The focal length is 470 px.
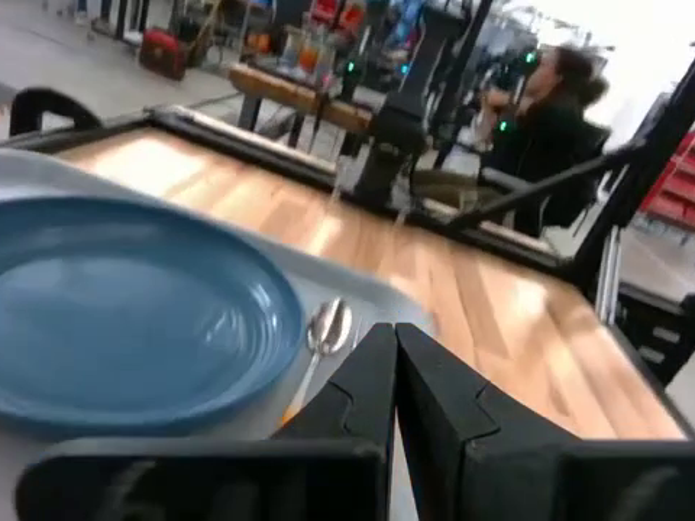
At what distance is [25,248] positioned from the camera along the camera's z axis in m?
0.341

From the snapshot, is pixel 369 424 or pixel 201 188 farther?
pixel 201 188

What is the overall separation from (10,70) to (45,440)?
421.4 cm

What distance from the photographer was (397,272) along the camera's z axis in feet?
1.862

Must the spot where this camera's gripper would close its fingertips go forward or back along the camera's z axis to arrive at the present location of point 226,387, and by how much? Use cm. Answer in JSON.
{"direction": "forward", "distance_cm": 18.2}

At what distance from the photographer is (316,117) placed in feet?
5.700

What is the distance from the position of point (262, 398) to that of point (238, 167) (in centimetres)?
47.6

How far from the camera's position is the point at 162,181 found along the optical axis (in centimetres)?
57.2

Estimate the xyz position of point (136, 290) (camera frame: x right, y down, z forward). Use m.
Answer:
(-0.158, 0.022, 0.353)

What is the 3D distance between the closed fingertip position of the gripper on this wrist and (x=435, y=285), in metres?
0.474

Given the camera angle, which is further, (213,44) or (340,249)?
(213,44)

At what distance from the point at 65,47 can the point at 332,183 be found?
5.047 meters

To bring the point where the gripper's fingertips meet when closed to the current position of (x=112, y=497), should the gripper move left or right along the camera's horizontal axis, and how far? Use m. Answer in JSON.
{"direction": "left", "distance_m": 0.030}

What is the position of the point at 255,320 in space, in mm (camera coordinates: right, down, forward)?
(-71, 47, 364)

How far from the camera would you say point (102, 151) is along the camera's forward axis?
0.588m

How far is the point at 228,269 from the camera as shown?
0.405 meters

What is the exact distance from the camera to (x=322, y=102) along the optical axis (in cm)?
172.2

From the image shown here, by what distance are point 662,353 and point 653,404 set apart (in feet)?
1.180

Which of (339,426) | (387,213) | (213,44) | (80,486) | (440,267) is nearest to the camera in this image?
(80,486)

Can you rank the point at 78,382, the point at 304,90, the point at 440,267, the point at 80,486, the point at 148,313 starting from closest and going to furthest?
the point at 80,486 < the point at 78,382 < the point at 148,313 < the point at 440,267 < the point at 304,90

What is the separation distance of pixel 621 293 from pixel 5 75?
4049 mm

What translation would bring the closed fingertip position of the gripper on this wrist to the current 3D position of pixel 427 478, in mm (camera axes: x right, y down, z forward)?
(1, 16, -33)

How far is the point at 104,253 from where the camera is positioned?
0.377 metres

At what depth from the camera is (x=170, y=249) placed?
1.340 ft

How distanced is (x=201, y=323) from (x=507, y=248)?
557 mm

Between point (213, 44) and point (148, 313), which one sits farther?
point (213, 44)

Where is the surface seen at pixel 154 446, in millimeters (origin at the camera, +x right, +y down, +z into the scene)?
(-14, 14, 35)
